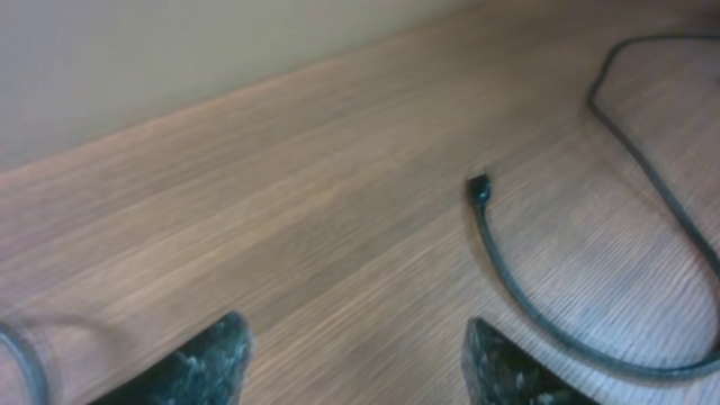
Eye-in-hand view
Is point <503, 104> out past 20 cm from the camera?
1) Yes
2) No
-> 1
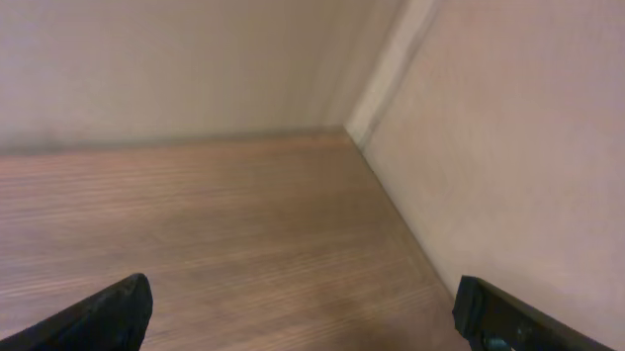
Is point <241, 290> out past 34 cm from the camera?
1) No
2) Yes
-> 1
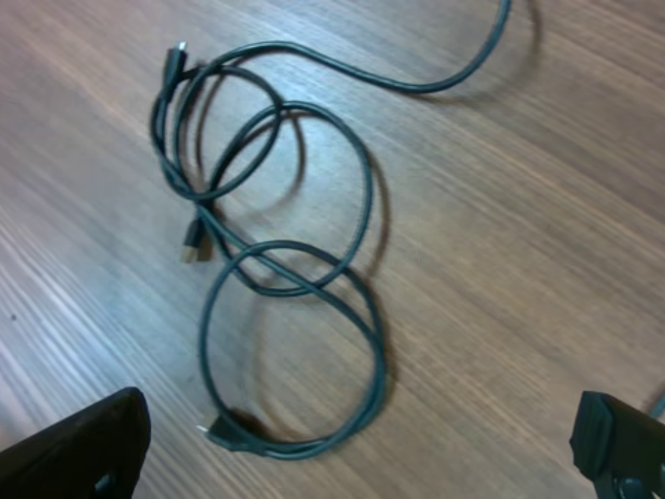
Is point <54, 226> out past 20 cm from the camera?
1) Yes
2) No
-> 1
